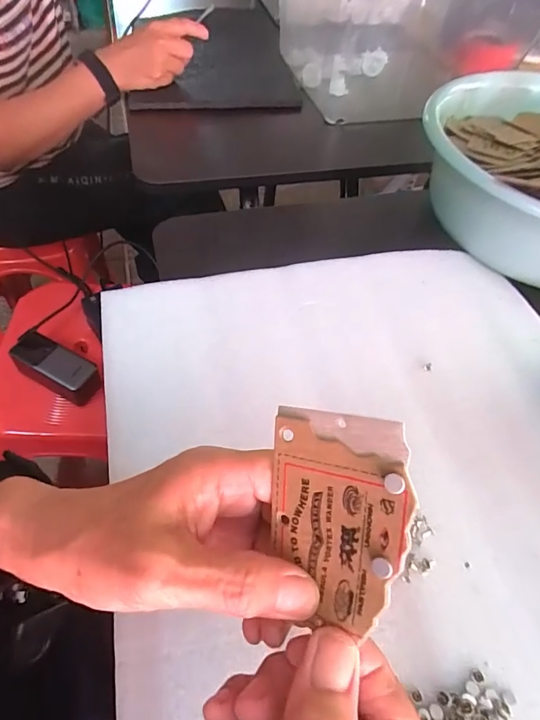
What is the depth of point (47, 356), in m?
0.614
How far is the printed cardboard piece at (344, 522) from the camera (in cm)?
16.3
